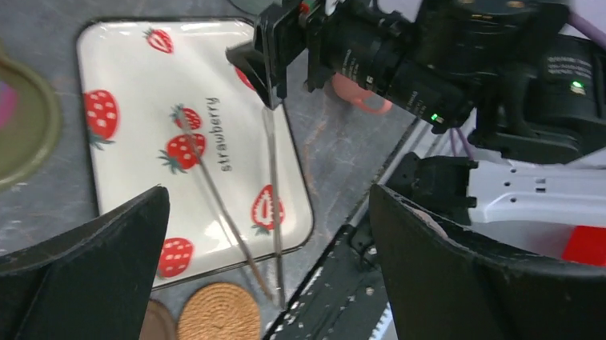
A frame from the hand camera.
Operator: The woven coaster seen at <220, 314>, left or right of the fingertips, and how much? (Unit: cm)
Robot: left by 5.9
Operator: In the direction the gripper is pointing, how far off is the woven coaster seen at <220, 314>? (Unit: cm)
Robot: 2.8
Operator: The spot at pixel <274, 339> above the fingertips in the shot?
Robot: no
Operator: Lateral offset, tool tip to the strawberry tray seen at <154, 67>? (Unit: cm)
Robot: left by 15.6
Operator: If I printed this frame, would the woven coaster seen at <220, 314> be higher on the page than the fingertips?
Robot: no
